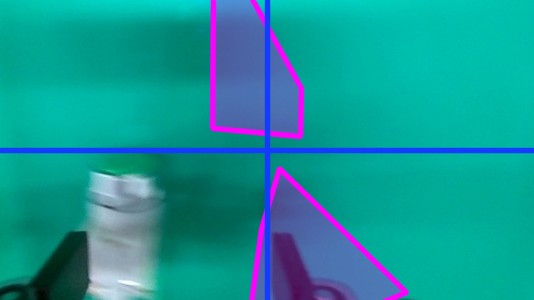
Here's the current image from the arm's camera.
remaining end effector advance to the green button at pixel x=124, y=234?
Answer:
roughly 1.0 inches
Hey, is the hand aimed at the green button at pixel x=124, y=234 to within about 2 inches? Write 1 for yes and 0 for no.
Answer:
1
